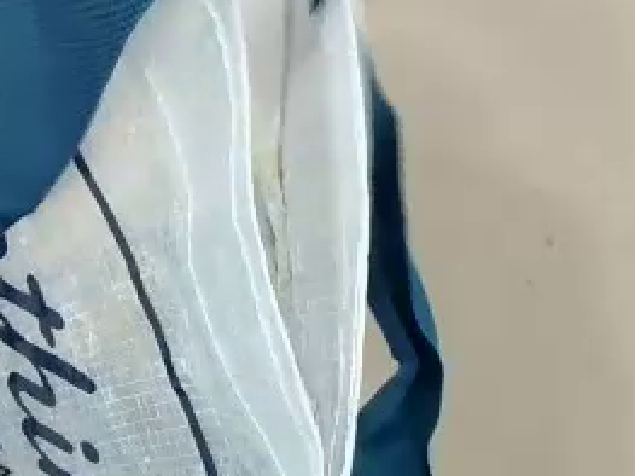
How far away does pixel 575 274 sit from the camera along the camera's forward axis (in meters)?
0.472

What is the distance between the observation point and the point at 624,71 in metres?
0.510

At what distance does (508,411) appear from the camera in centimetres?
43.9

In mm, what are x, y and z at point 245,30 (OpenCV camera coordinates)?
(-10, -28, 116)

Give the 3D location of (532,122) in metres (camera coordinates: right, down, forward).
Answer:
(0.118, -0.066, 0.474)

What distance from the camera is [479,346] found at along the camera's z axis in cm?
43.7

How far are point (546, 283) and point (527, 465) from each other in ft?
0.320

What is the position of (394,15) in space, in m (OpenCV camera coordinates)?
(0.040, -0.116, 0.446)

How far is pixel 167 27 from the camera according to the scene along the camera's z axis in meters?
0.118

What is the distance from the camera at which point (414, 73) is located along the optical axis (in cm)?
44.5

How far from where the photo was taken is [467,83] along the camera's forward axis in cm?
45.9

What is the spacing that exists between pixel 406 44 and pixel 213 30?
34.5cm

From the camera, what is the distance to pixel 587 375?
18.39 inches

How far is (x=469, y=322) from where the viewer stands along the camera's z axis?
43.7 centimetres
